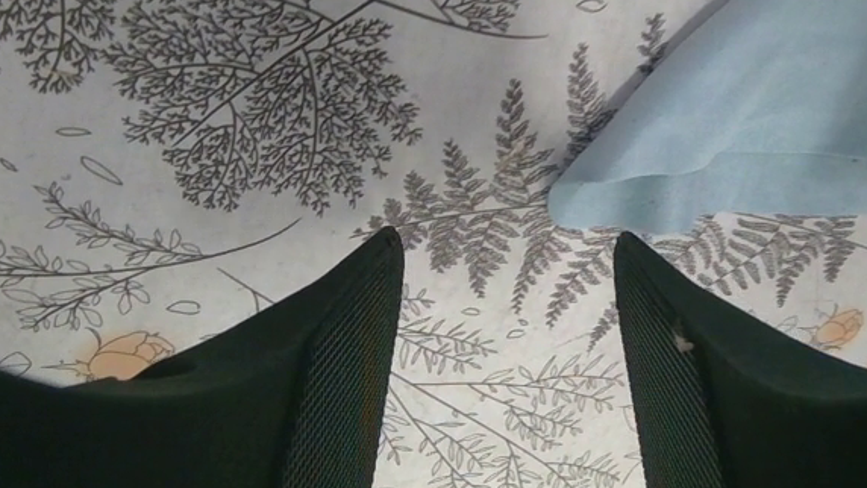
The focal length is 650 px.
Input: Which way should I jog the tool to line it up with the light blue cloth @ (x=845, y=46), left or right?
Output: right
Input: What depth does the camera see the light blue cloth @ (x=845, y=46) at, in mm? Digits only.
Output: 174
